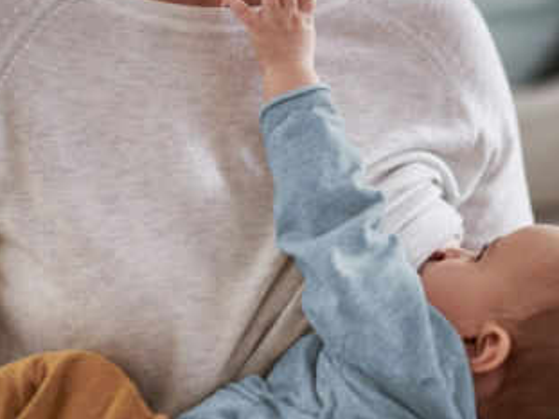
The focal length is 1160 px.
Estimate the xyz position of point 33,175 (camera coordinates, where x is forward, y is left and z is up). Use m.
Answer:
(0.95, 0.20, 0.03)

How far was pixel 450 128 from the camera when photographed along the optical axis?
3.46ft

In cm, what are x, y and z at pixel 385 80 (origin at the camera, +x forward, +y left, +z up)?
(105, -9, 12)

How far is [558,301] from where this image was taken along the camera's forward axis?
0.94 m

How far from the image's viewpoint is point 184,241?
959 mm

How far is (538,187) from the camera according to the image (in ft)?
6.74

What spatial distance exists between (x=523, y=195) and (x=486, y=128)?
0.32 feet

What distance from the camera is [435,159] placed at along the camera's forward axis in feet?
3.42

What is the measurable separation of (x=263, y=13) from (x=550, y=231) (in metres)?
0.30

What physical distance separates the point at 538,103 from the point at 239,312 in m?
1.28

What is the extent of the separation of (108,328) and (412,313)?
248 mm

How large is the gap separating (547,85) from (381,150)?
1386mm

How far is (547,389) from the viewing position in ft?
3.07

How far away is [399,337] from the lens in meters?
0.91

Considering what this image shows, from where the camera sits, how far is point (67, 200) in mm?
948

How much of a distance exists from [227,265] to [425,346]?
18 centimetres

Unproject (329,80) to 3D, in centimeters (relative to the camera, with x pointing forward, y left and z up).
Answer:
(102, -4, 11)

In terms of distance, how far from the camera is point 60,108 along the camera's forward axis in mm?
956
